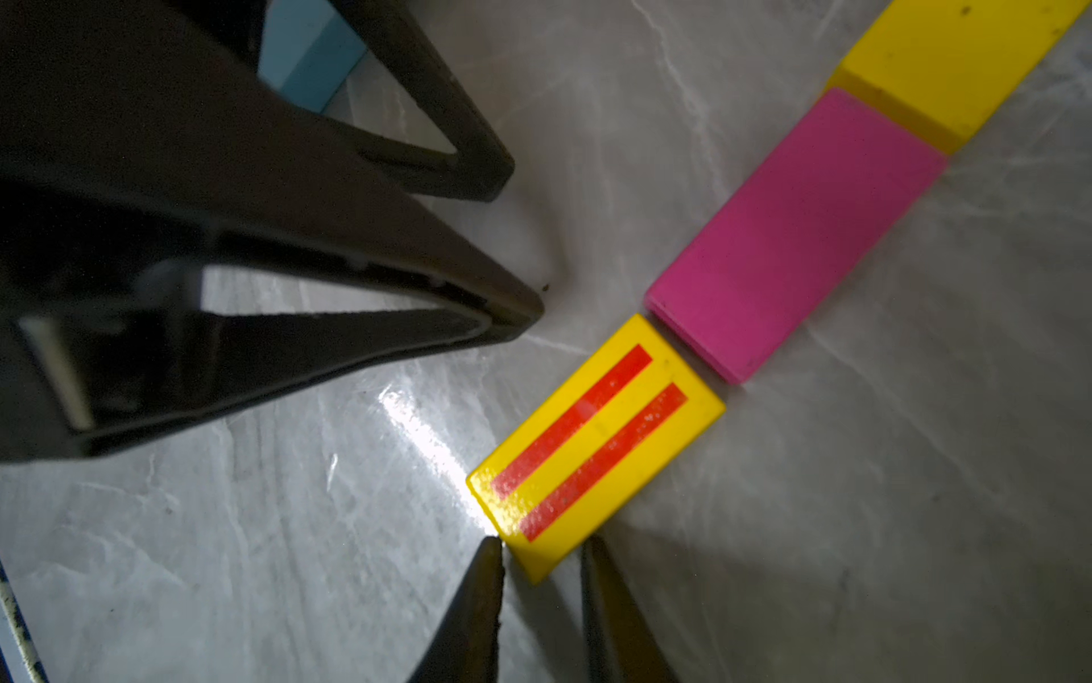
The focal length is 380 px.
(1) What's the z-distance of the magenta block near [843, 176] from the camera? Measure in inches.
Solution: ~3.3 in
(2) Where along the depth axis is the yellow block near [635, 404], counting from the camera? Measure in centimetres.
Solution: ~8.7 cm
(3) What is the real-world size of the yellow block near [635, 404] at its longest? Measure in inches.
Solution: ~2.2 in
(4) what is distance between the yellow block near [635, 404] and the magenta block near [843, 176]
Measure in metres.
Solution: ~0.064 m
